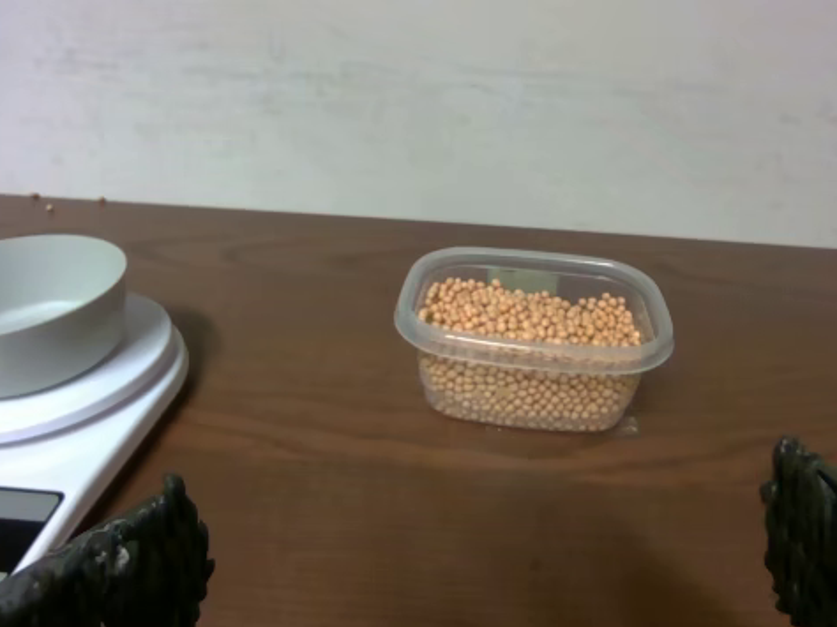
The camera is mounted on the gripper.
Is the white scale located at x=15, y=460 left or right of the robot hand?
Left.

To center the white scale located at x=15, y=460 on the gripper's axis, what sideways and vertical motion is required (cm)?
22.6 cm to the left, then 11.2 cm down.

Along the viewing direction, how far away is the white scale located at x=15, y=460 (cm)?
28.3 cm.

